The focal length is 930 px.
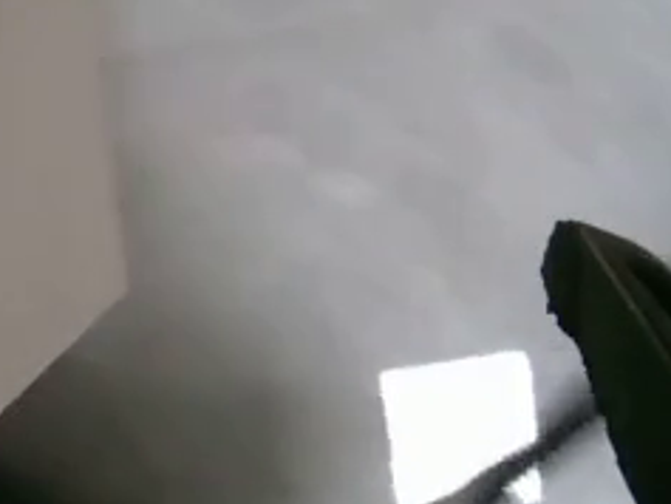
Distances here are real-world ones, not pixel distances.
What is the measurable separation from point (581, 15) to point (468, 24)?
7.4 cm

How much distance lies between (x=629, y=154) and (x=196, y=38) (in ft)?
1.004

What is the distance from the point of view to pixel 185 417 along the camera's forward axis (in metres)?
0.692

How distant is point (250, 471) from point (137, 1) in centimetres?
35.8

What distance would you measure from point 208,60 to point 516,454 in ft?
1.177

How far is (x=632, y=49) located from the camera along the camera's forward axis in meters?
0.682

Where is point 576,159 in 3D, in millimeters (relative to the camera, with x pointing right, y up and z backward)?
(158, 63, -684)

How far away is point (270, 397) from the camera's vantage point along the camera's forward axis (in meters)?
0.693

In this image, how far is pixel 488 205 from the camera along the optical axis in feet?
2.248

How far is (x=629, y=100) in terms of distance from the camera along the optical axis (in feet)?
2.235

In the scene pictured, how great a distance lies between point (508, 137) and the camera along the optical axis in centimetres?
68.0

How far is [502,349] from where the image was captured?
0.694 m

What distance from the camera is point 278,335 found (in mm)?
687

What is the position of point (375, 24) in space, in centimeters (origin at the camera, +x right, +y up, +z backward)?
(2.4, 15.9, -67.1)

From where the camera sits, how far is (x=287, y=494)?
2.306 ft

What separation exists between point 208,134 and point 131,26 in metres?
0.096

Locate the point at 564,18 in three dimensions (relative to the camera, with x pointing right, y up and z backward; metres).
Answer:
(0.149, 0.158, -0.677)

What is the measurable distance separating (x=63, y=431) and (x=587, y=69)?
1.498ft
